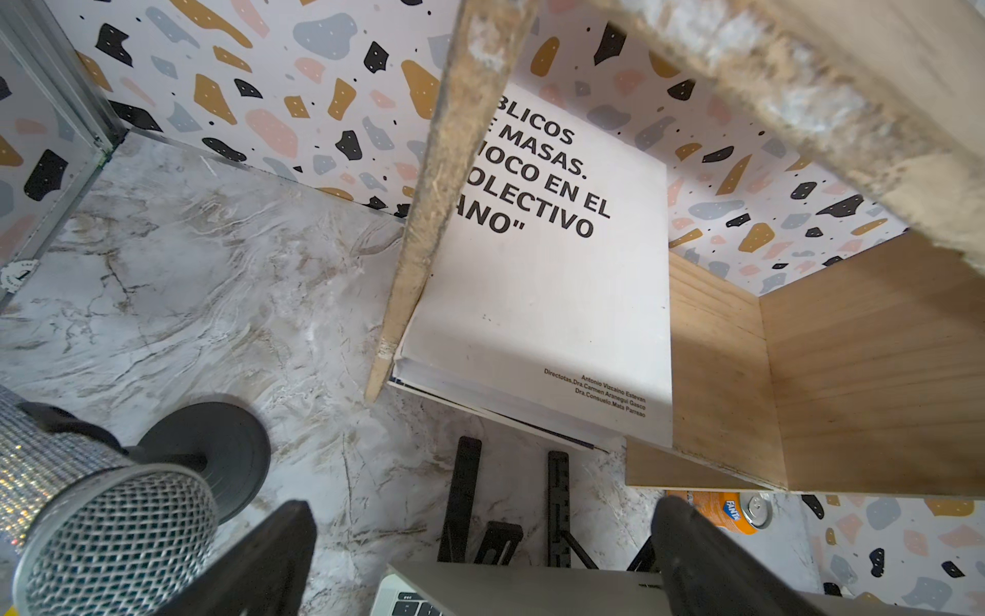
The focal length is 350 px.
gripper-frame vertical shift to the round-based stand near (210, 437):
down: 16.0 centimeters
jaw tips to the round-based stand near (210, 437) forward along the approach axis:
19.3 centimeters
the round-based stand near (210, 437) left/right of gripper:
left
